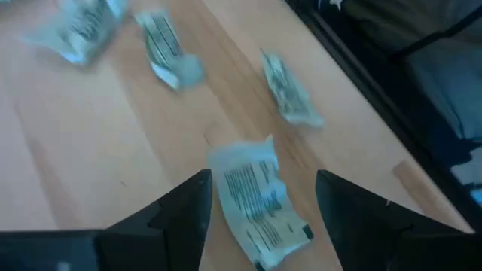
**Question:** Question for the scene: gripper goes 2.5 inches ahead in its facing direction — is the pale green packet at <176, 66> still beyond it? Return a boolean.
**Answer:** false

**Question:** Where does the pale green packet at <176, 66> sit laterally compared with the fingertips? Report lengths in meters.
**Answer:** left: 0.047

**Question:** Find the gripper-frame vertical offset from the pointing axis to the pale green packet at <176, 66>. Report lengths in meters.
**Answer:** up: 0.046

